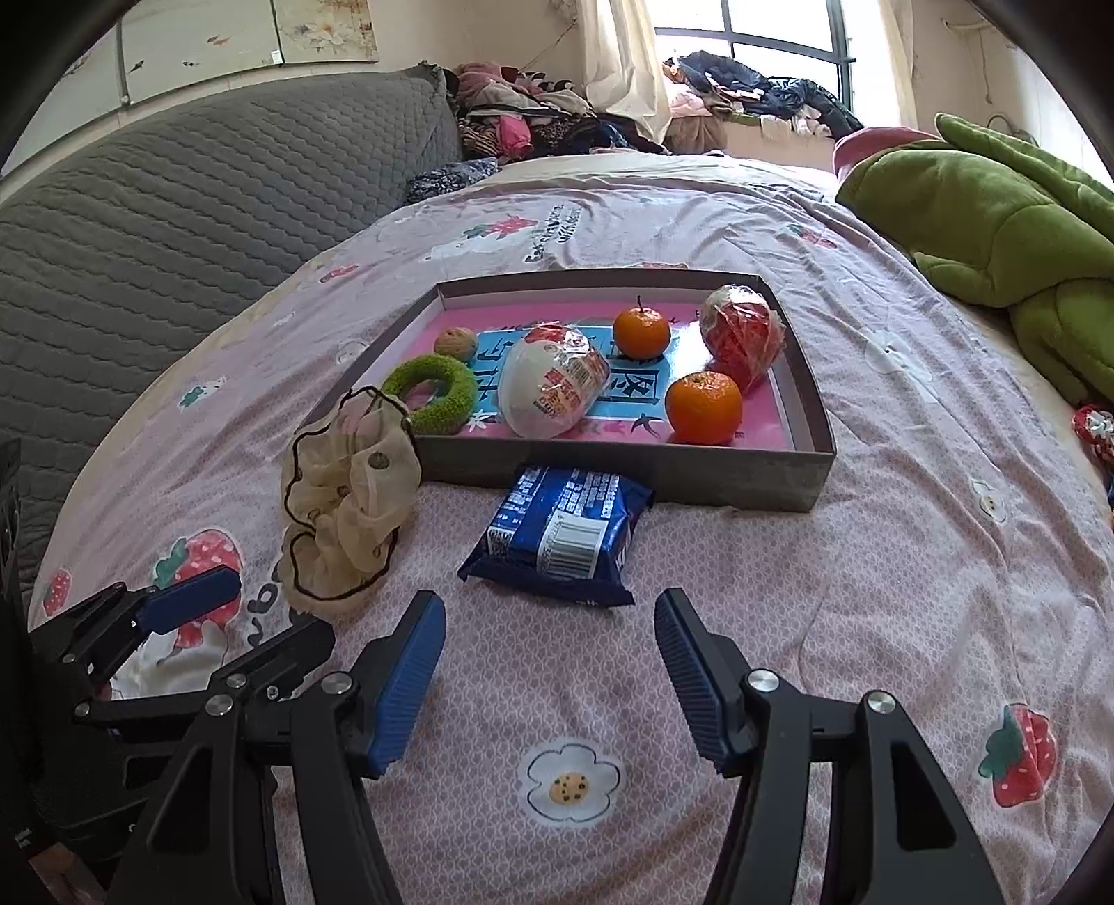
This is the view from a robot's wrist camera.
- Regarding the picture, is the wrapped red ball down or up from the blue snack packet?
- up
- quick one: in the image, would the blue snack packet go down or up to get to the walnut?
- up
- To get the bed cover at (869, 592) over to the wrapped red ball, would it have to move closer to the camera or farther from the camera?
- farther
- Which way must the wrapped white egg toy move to reach the wrapped red ball, left or right?
- right
- For grasp planning: is the width of the wrapped white egg toy more than 2 cm? Reply YES or NO.
- YES
- Moving the wrapped red ball horizontally to reach the blue snack packet: right or left?
- left
- To get the bed cover at (869, 592) over to the walnut, would it have to move closer to the camera or farther from the camera?
- farther
- In the frame, is the walnut to the right or to the left of the bed cover at (869, 592)?
- left
